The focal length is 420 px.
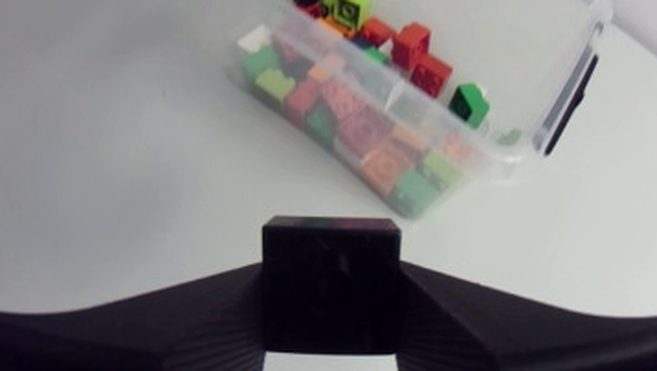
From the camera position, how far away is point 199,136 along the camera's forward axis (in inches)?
14.44

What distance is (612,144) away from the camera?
14.92 inches

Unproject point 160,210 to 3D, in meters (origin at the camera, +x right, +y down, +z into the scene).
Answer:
(-0.144, 0.023, 0.339)

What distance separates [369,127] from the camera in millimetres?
258

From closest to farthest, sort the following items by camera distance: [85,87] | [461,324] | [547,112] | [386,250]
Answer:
1. [461,324]
2. [386,250]
3. [547,112]
4. [85,87]

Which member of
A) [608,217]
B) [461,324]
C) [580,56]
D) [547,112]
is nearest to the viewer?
[461,324]

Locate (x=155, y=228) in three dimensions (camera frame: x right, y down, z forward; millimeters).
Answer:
(-147, 38, 332)

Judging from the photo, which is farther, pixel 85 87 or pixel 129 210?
pixel 85 87

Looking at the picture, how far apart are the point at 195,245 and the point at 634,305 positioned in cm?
40.6

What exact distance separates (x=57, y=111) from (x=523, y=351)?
18.41 inches

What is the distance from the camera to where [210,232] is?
1.093 feet

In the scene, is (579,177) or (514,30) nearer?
(514,30)

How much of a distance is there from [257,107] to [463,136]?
249 mm

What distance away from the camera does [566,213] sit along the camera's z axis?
1.139 feet

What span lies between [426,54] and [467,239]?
172 millimetres

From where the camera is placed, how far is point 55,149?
35.8 cm

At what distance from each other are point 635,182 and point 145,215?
1.603 ft

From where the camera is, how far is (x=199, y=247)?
0.327 m

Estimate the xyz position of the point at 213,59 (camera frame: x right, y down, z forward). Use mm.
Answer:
(-118, -127, 403)

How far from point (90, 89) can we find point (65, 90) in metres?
0.036

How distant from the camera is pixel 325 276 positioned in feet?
0.298

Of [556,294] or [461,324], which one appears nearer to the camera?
[461,324]

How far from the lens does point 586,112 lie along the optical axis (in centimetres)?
39.3
